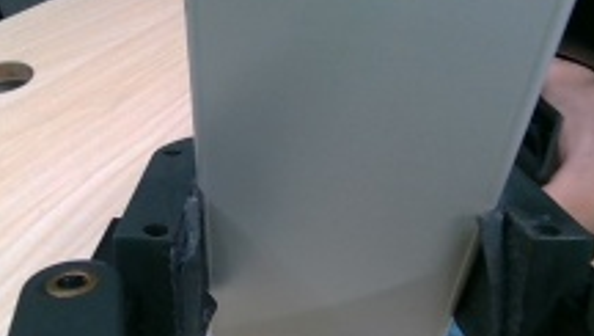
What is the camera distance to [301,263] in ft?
0.30

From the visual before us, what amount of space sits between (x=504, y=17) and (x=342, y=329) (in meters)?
0.06

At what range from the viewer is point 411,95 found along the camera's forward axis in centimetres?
7.4

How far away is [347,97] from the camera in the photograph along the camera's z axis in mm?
75

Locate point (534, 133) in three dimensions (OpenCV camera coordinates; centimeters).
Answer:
(8.8, -1.3, 22.6)

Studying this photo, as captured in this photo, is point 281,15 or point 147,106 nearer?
point 281,15

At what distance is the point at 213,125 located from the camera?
0.08 meters

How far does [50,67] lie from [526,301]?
0.47 meters

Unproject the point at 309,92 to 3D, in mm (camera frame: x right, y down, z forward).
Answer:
(1, -9, 75)

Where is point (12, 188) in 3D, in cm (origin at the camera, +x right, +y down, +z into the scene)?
(-17.8, 1.3, 36.5)

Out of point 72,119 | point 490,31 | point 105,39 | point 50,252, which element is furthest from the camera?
point 105,39

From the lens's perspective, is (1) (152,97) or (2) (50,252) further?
(1) (152,97)

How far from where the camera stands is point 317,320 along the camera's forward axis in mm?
99

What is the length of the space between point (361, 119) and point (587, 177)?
0.570ft

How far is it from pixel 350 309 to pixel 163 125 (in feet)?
1.14

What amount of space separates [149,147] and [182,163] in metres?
0.32

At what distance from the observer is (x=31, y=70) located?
47.4 cm

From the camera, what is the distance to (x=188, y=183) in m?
0.09

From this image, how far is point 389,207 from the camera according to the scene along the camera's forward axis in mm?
85

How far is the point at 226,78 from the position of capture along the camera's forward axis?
0.246 ft

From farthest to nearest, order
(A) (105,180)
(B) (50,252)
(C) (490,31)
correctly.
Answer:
(A) (105,180)
(B) (50,252)
(C) (490,31)

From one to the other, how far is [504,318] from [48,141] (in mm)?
379

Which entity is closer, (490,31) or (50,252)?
(490,31)
